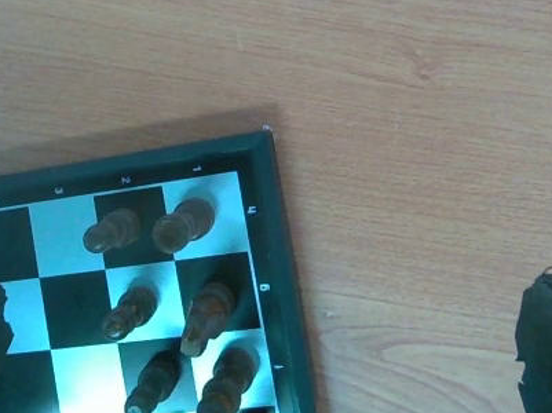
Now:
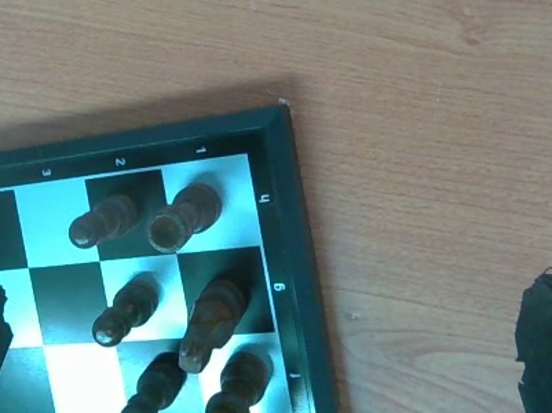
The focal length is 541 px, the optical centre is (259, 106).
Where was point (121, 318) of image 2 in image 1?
[127, 315]
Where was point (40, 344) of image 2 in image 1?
[48, 348]
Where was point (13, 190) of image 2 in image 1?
[27, 207]
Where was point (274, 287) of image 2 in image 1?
[260, 287]
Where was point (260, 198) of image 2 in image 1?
[248, 210]
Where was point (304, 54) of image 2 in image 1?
[285, 87]
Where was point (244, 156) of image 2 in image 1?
[234, 173]
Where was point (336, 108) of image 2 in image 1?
[312, 133]
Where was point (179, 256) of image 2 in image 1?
[176, 263]
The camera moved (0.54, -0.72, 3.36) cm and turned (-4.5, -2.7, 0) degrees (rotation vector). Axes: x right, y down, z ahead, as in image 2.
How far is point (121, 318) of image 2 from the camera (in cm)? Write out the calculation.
In image 1: (127, 315)
Lens distortion: small
Corrected for the turn = (127, 315) rotated by (4.5, 2.7, 0) degrees = (157, 266)
Disparity in y = 266 - 318 = -52 px
Pixels from centre = 266 - 106 = 160 px
Depth = (focal length * move down - pixels from centre * move ahead) / disparity = (541 * (-0.72) - 160 * 3.36) / (-52) = (-389.52 - 537.6) / (-52) = -927.12 / (-52) = 17.8 cm
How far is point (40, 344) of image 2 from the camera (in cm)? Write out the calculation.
In image 1: (48, 348)
Lens distortion: small
Corrected for the turn = (48, 348) rotated by (4.5, 2.7, 0) degrees = (83, 295)
Disparity in y = 295 - 344 = -49 px
Pixels from centre = 295 - 106 = 189 px
Depth = (focal length * move down - pixels from centre * move ahead) / disparity = (541 * (-0.72) - 189 * 3.36) / (-49) = (-389.52 - 635.04) / (-49) = -1024.56 / (-49) = 20.9 cm
